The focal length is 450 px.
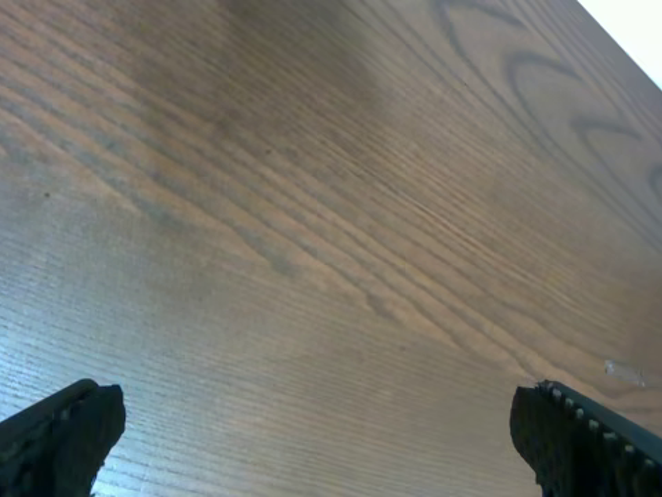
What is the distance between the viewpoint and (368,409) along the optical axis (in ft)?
1.123

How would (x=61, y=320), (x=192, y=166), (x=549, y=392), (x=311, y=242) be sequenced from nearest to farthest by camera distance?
1. (x=549, y=392)
2. (x=61, y=320)
3. (x=192, y=166)
4. (x=311, y=242)

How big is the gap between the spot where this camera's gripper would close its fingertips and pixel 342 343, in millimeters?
236

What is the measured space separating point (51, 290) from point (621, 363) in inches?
21.23

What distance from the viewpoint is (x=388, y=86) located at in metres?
0.336

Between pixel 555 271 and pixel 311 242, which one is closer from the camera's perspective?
pixel 311 242

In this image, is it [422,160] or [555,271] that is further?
[555,271]

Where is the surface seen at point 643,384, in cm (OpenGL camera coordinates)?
(35.3, -15.4, -51.0)

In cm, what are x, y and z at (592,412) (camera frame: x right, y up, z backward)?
(4.6, -2.9, -8.0)

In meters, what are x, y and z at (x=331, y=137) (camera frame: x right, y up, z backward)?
(0.000, 0.078, -0.316)

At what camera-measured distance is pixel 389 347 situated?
34.8 centimetres

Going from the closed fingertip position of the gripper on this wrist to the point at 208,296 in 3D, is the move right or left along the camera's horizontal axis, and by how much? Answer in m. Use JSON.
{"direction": "left", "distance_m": 0.074}

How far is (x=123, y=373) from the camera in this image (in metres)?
0.262

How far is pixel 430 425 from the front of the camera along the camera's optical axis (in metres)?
0.371

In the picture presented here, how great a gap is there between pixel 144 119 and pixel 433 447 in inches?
13.04

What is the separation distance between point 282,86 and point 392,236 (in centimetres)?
13.5

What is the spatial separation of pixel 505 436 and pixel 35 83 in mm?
449

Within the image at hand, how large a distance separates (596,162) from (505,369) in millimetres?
228

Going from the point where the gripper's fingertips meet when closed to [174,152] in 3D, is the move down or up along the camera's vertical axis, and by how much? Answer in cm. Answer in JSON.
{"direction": "up", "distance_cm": 9.2}

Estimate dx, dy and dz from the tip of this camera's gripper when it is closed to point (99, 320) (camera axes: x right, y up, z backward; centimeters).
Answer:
(-13.0, -0.8, -15.9)

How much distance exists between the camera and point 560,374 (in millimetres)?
444

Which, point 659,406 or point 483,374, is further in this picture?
point 659,406

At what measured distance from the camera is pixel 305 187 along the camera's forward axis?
309mm

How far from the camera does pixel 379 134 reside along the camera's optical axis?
335 mm

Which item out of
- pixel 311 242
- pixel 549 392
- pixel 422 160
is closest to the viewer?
pixel 549 392

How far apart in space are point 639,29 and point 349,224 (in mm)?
364

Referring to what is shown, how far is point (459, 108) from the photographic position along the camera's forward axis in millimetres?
369
